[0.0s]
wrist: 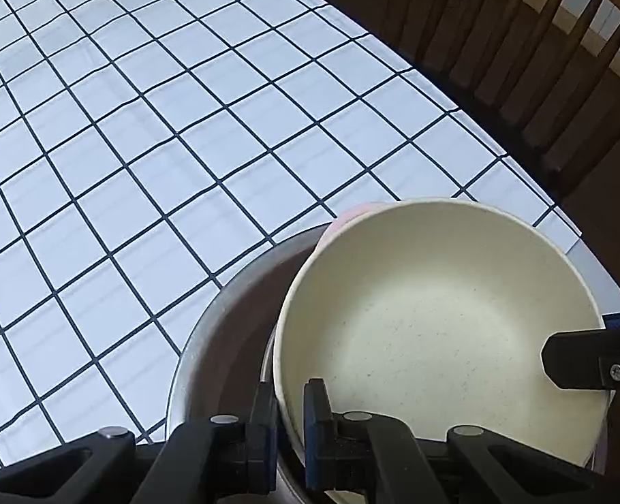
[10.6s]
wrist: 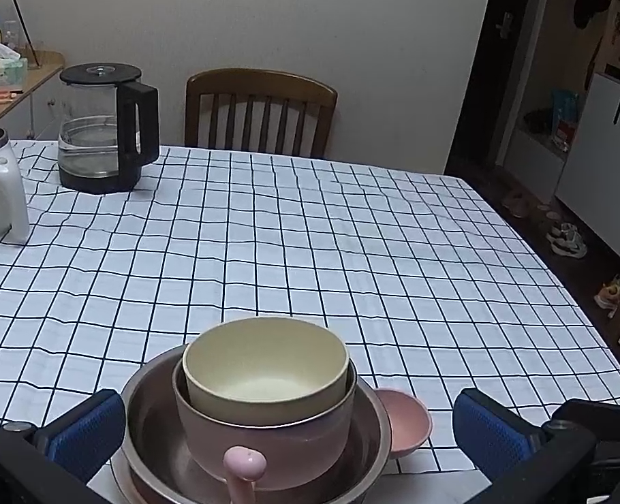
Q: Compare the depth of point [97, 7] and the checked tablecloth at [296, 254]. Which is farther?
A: point [97, 7]
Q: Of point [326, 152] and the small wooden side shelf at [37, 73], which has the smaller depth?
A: small wooden side shelf at [37, 73]
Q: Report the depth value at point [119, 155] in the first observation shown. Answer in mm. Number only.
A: 300
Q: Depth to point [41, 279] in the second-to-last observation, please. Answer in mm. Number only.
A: 258
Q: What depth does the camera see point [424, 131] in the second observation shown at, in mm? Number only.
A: 1657
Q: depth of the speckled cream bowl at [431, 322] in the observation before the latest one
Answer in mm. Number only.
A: 185
